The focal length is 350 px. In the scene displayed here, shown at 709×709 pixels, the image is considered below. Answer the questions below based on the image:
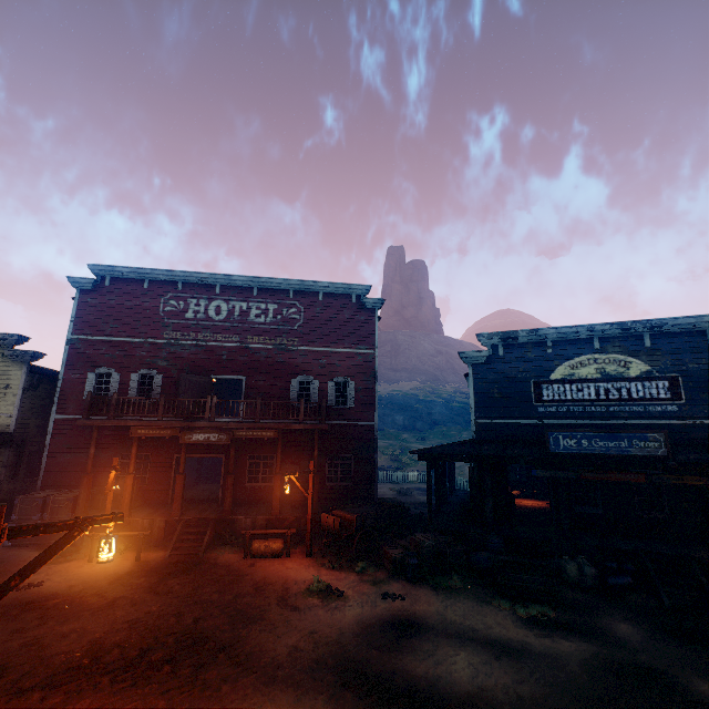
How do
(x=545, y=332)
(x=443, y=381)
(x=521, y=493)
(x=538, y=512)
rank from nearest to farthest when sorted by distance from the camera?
(x=545, y=332), (x=538, y=512), (x=521, y=493), (x=443, y=381)

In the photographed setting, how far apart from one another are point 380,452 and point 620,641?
33.2 meters

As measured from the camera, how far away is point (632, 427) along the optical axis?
13508 mm

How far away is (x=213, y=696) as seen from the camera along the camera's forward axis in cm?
611

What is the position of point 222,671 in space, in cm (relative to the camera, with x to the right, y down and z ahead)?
(-251, 603, 673)

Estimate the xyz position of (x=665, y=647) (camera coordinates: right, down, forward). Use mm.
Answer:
(6797, 6409, 7754)

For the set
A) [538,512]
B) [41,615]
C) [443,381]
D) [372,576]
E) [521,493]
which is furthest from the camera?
[443,381]

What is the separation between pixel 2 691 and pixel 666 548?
662 inches

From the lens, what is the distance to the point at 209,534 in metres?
13.7

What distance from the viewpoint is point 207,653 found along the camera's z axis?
729 centimetres

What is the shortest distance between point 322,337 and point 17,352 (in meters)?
14.8

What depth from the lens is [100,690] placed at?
6195 millimetres

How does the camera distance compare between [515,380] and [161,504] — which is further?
[161,504]

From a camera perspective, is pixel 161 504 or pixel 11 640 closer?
pixel 11 640

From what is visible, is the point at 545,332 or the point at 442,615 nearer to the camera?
the point at 442,615

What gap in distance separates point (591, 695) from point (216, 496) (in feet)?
57.0

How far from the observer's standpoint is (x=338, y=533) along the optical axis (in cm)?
1240

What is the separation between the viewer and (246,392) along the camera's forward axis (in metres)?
18.7

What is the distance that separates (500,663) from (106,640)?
8.27 metres

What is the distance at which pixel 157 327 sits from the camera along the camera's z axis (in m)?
18.8

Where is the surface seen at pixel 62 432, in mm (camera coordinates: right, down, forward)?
(-14037, 3756, 17047)

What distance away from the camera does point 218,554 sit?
13055mm

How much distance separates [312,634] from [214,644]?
2111mm
